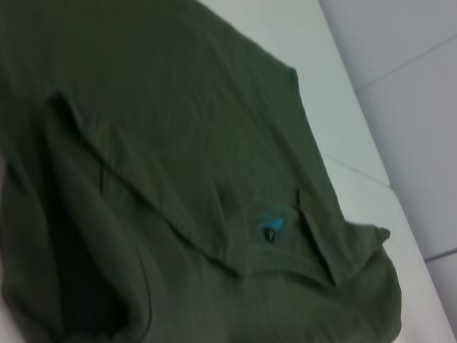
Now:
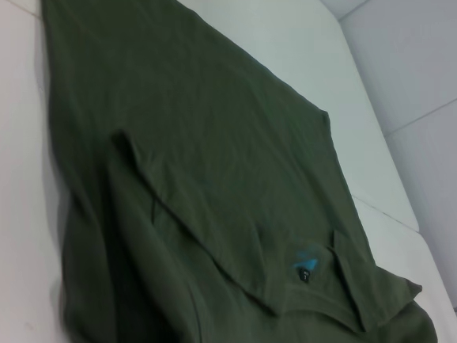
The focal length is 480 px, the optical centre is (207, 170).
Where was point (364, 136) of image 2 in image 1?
[334, 92]
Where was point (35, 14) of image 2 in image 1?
out of view
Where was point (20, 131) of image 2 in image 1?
out of view
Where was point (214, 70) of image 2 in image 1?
[171, 26]
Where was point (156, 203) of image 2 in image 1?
[105, 169]
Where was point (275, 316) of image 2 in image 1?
[239, 278]
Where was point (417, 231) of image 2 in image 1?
[388, 186]
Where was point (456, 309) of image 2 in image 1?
[426, 260]
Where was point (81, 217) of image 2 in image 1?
[17, 187]
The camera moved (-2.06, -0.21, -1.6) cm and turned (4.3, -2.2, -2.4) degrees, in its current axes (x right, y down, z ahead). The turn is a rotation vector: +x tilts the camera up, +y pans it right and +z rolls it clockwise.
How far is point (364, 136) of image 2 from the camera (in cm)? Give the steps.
Same point in image 1: (334, 92)
Lens distortion: small
Corrected for the turn = (334, 92) rotated by (-4.3, 2.2, 2.4) degrees = (355, 134)
Shift in x = 355 - 364 = -9 px, too small to triangulate
Depth by eye ≈ 90.6 cm
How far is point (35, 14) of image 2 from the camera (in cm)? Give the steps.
Same point in image 1: out of view, so can't triangulate
Depth by eye ≈ 36.0 cm
